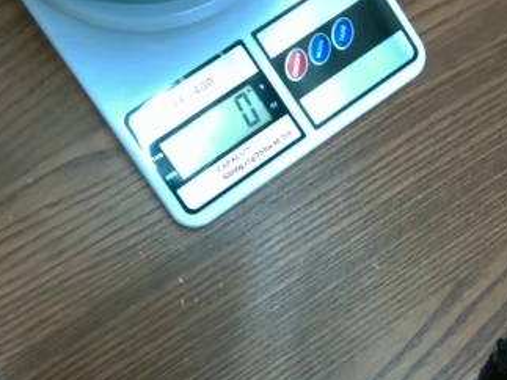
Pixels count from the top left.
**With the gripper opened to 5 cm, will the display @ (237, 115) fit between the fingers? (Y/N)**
Y

